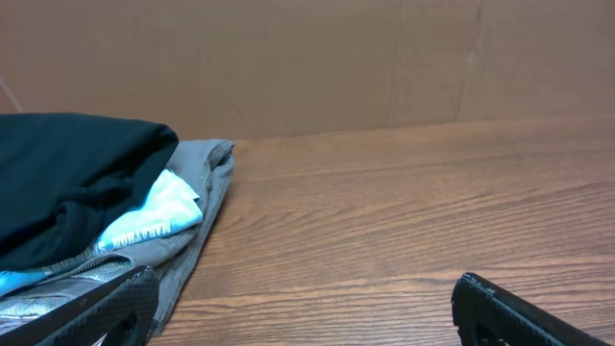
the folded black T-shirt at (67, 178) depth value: 26.4 centimetres
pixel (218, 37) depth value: 51.1 centimetres
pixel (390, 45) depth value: 54.9 centimetres
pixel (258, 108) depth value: 58.3 centimetres
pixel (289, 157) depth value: 54.0 centimetres
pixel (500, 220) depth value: 37.1 centimetres
